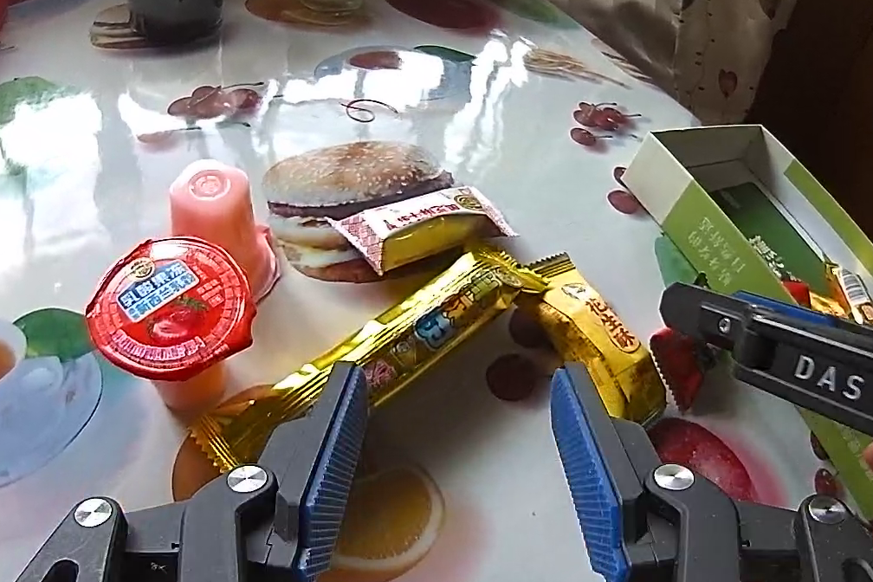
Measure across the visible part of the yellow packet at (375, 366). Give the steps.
Actual size ~ 2.2 cm
Edges: (354, 332), (392, 394)
Size in the image = sqrt((392 - 354)**2 + (394 - 332)**2) = 73 px
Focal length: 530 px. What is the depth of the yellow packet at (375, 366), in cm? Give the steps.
Depth = focal length * actual size / size in the image = 530 * 2.2 / 73 = 16.0 cm
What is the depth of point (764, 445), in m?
0.198
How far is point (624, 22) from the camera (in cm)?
66.6
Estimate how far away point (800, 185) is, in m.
0.327
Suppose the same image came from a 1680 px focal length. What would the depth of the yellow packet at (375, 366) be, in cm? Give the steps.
Depth = focal length * actual size / size in the image = 1680 * 2.2 / 73 = 50.6 cm
